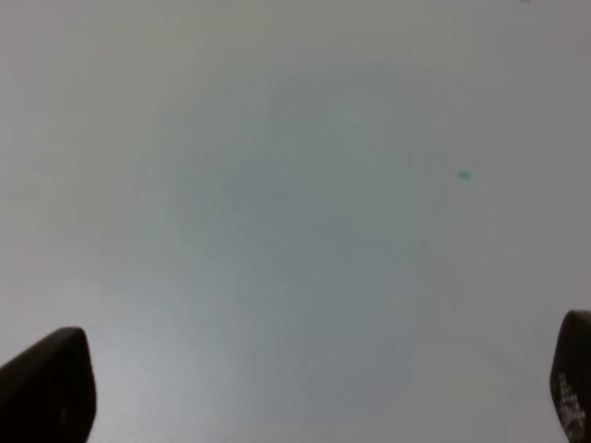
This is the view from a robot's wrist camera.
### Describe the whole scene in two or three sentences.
The camera looks at a smooth, pale grey surface that is almost empty. A tiny green speck lies on the right side, and there is another small dark speck near the top edge. Two dark, rounded gripper fingertips poke in at the lower left and lower right.

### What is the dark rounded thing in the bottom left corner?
It looks like the tip of one of the gripper's fingers.

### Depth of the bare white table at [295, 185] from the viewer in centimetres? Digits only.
41.7

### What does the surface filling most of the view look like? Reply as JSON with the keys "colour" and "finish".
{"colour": "pale grey", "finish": "smooth"}

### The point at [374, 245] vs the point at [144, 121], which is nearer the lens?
point at [374, 245]

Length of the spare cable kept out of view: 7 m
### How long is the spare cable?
7 m

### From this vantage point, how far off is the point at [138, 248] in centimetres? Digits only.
40.3

